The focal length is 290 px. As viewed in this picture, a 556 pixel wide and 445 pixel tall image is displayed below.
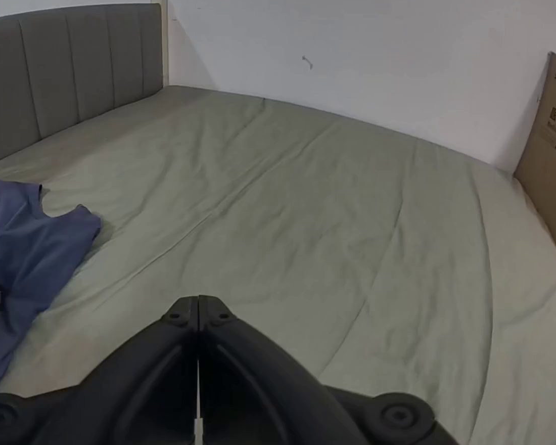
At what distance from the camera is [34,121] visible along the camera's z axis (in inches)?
20.24

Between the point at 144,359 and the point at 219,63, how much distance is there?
114.2cm

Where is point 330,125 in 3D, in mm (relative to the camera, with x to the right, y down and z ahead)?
(177, -297, 878)

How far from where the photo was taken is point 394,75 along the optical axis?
87.2 centimetres

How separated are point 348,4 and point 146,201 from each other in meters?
0.886

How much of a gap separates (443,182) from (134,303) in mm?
756

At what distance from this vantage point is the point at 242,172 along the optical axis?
1.865 feet

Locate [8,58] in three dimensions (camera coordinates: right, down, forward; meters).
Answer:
(-0.590, -0.367, 0.366)

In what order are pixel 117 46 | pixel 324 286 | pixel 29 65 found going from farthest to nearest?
pixel 117 46 > pixel 29 65 > pixel 324 286

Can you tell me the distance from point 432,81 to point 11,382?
48.39 inches

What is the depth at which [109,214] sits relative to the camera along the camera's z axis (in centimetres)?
40.3

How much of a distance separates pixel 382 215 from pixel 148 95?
938mm

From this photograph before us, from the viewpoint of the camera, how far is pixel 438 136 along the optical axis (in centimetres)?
94.7

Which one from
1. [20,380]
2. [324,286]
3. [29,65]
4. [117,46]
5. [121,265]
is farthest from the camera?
[117,46]

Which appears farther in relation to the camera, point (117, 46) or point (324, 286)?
point (117, 46)

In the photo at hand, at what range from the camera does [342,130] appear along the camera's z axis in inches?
33.83

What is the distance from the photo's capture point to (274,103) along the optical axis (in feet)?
3.202

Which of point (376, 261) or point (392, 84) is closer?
point (376, 261)

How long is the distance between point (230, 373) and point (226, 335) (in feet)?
0.040

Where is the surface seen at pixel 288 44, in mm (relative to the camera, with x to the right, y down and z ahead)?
(69, -616, 893)

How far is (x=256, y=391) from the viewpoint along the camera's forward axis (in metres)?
0.068

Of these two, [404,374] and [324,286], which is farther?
[324,286]

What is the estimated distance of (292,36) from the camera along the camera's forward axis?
87.2 centimetres
